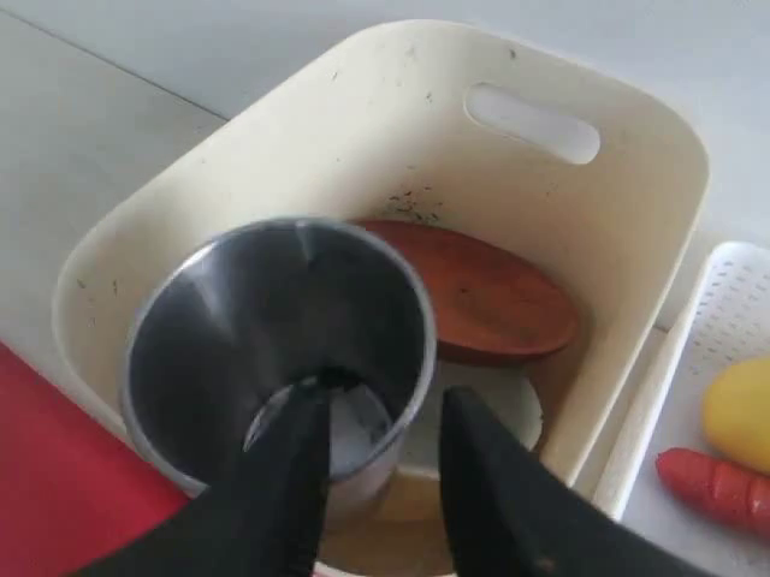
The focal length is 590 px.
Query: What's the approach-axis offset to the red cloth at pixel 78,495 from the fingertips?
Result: 12.5 cm
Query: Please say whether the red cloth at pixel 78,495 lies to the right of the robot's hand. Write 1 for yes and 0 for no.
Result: 0
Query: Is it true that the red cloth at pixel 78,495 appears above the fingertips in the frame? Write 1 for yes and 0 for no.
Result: 0
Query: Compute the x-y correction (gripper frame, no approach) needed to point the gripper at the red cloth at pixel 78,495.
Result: 14.2 cm left / 12.5 cm down
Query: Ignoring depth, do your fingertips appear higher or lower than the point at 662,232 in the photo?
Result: lower
